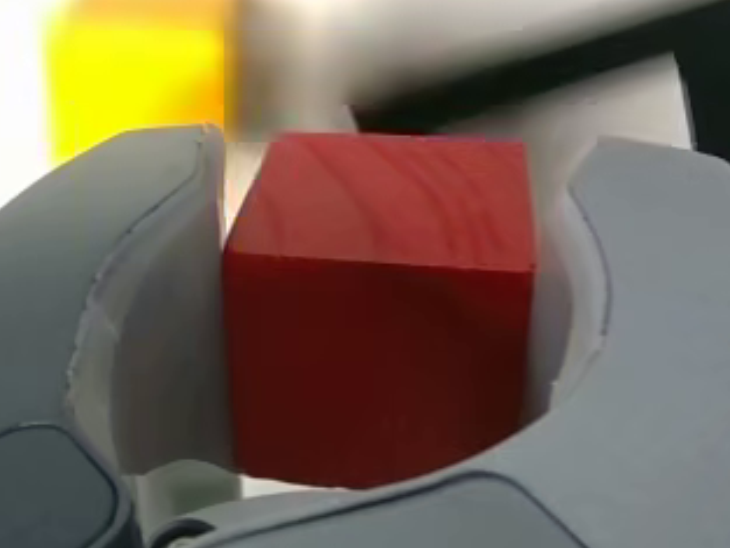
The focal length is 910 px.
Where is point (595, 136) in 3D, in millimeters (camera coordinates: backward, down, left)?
(-244, -36, -58)

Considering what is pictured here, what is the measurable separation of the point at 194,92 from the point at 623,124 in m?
0.115

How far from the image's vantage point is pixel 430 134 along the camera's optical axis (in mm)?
241

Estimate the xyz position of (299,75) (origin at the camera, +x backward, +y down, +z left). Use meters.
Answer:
(-0.231, -0.051, 0.017)

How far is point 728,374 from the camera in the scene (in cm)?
7.5

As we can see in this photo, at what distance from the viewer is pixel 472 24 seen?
0.744ft

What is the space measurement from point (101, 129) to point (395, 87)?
0.079 meters

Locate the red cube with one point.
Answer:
(376, 299)

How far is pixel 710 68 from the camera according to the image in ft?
0.775

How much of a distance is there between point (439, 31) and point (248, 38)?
1.86 inches

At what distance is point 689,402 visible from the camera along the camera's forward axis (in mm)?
72

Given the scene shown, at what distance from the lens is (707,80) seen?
238mm

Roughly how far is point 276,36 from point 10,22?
6.8cm

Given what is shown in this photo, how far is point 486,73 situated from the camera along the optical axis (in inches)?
9.20

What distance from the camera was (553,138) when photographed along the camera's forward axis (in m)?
0.244
